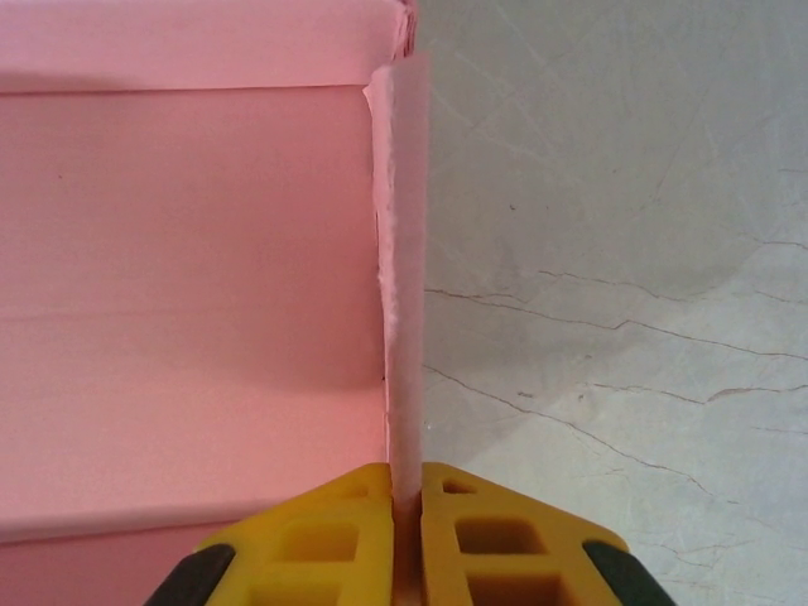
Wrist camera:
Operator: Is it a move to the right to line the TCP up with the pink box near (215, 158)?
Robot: no
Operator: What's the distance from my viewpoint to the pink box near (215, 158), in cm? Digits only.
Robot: 9.5
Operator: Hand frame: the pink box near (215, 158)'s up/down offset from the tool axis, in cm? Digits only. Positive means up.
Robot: 5.6
